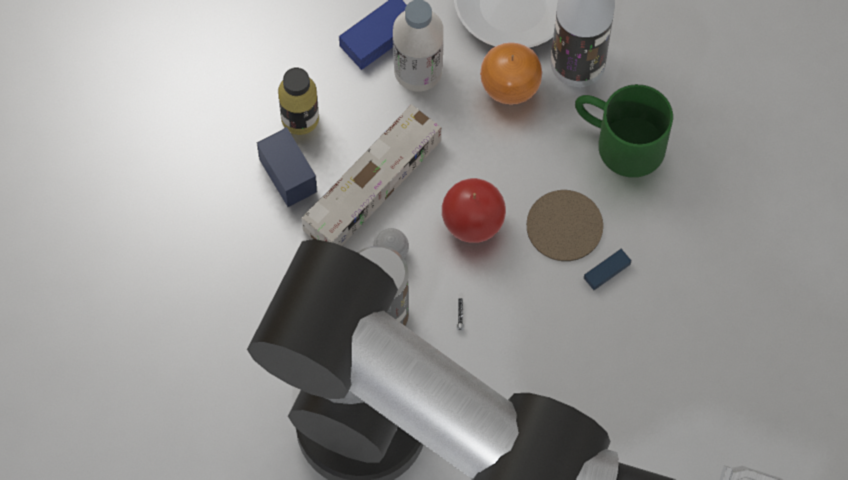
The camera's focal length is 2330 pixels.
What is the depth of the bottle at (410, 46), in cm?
261.5
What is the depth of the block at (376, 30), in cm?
268.8
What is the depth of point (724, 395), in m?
2.54
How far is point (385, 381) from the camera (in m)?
2.22
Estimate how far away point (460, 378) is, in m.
2.23
